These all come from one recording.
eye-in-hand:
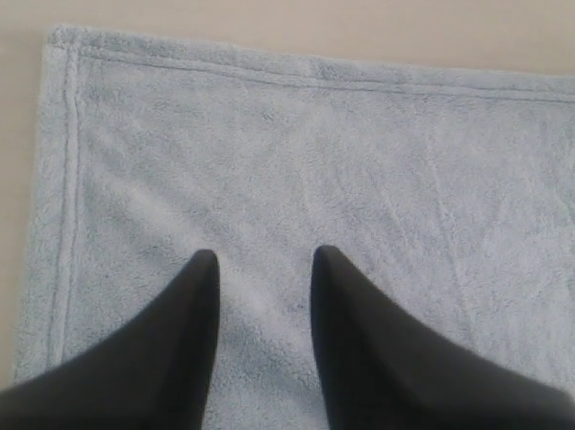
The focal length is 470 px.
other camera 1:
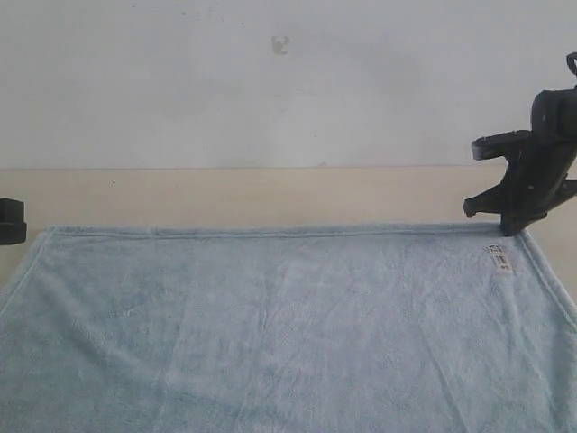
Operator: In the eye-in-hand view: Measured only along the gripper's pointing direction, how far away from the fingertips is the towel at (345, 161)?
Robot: 19.7 cm.
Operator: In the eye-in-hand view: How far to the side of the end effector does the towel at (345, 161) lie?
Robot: Right by 5.1 cm.
